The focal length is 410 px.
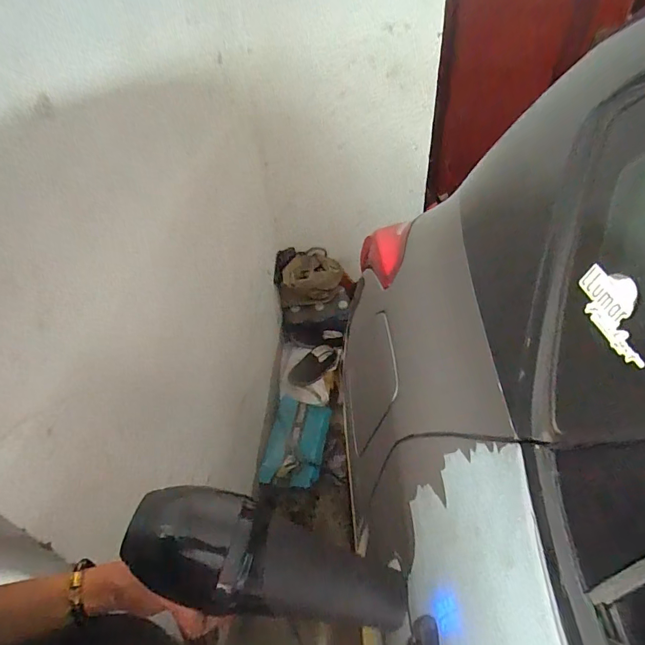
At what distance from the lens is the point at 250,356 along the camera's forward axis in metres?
1.198

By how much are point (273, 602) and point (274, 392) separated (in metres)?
1.307

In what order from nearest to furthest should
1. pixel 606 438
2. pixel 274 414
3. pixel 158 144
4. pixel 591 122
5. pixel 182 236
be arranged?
pixel 606 438
pixel 591 122
pixel 182 236
pixel 158 144
pixel 274 414

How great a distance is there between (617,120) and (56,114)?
0.569m

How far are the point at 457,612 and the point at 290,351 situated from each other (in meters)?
1.323

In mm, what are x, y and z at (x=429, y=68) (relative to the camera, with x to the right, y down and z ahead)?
(318, -753, 1216)

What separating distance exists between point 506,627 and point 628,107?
43.5cm

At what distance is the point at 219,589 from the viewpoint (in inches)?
12.53

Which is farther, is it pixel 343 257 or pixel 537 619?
pixel 343 257

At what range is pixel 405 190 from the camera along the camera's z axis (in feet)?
5.127

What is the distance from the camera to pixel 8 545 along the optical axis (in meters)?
0.415

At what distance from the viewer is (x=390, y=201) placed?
1579mm

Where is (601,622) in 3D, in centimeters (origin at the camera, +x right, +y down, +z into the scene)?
(19.0, 20.4, 28.0)

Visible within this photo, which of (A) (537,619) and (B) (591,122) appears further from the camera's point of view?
(B) (591,122)

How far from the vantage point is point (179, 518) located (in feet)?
1.087

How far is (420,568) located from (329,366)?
1178 millimetres

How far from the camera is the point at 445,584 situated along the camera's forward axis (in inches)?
14.78

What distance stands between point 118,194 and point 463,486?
52.9cm

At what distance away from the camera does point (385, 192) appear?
1565mm

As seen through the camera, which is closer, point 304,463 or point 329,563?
point 329,563

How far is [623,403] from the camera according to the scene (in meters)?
0.290

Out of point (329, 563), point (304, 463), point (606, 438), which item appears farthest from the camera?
point (304, 463)

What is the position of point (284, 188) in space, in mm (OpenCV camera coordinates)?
(-140, -491, 1508)
